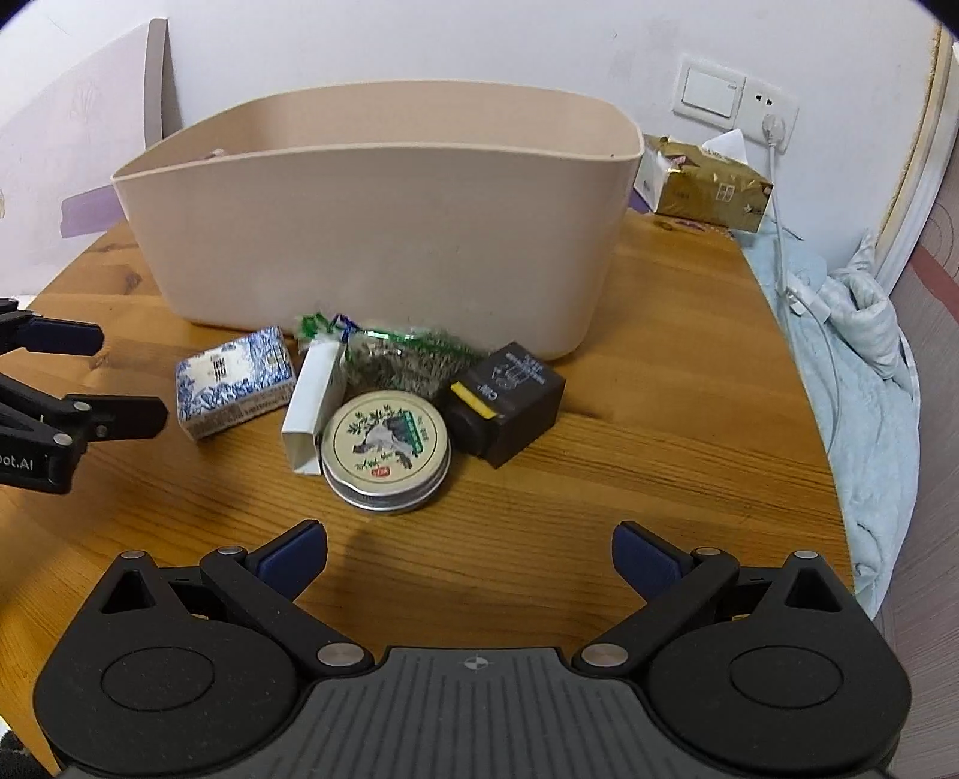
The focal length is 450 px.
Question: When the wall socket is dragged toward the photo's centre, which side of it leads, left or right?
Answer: Left

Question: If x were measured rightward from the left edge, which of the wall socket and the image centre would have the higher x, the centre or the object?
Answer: The object

